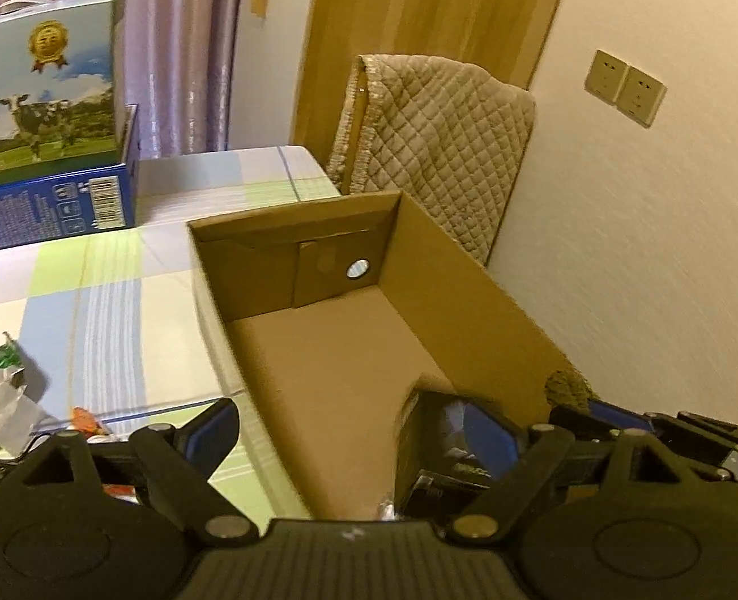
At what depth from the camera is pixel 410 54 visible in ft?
2.16

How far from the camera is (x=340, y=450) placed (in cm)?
34.5

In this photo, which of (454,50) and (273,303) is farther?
(454,50)

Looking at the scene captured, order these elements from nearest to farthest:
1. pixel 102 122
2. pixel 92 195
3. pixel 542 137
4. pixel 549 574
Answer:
pixel 549 574 → pixel 102 122 → pixel 92 195 → pixel 542 137

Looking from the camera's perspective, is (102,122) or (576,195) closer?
(102,122)

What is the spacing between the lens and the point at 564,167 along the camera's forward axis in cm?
77.6

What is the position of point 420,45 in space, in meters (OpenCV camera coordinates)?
(0.095, -0.451, 0.652)

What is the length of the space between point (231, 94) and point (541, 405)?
4.661 feet

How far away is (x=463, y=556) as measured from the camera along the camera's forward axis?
0.05 metres

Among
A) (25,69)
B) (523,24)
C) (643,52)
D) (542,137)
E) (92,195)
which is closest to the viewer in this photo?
(25,69)

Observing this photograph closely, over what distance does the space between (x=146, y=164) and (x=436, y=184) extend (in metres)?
0.54

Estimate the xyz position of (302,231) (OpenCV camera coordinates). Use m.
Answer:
(-0.059, -0.062, 0.375)

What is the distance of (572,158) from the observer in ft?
2.47

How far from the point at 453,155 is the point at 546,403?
59.6 centimetres

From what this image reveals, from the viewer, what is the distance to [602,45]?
60.8cm

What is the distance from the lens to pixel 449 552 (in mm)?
54

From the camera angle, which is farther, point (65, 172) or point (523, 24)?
point (523, 24)

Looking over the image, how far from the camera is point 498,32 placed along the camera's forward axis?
677mm

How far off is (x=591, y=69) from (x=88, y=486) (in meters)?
0.90

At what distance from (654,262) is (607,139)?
24.3 centimetres

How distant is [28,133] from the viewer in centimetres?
32.8

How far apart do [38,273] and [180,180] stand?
0.26 metres

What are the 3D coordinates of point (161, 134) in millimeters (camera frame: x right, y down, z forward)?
(-731, -592, 1297)
